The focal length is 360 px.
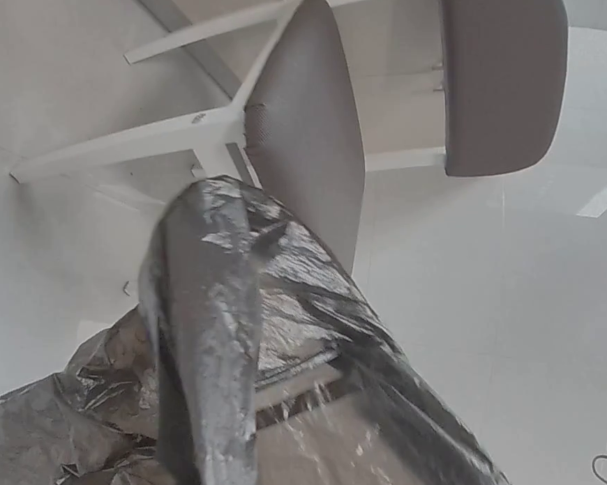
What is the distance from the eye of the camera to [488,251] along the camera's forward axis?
3.497ft

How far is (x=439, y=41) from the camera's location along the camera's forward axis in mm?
695

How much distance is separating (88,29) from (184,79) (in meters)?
0.310

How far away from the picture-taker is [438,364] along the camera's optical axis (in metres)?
1.026

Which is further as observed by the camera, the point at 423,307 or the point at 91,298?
the point at 423,307

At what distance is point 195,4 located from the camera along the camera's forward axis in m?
0.648

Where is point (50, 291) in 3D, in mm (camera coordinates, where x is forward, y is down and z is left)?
(512, 77, 427)

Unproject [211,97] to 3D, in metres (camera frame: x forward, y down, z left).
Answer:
(0.979, -0.420, 0.245)

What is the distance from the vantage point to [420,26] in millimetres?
672

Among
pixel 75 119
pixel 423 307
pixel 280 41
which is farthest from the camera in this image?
pixel 423 307

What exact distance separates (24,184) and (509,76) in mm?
792

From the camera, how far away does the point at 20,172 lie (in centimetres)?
43.3

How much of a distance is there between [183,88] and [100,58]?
272mm

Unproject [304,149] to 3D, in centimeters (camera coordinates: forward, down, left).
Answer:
(35.2, -9.0, -0.3)

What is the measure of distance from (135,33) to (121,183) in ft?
1.136

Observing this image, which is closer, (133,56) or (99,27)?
(99,27)

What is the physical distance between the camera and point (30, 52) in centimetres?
45.2

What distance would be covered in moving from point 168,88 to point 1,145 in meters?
0.461

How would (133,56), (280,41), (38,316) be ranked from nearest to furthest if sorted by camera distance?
(280,41), (38,316), (133,56)

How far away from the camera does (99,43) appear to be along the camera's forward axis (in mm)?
591

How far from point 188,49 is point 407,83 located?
0.543 meters

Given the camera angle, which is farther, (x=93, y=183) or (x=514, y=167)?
(x=514, y=167)

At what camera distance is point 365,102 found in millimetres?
955
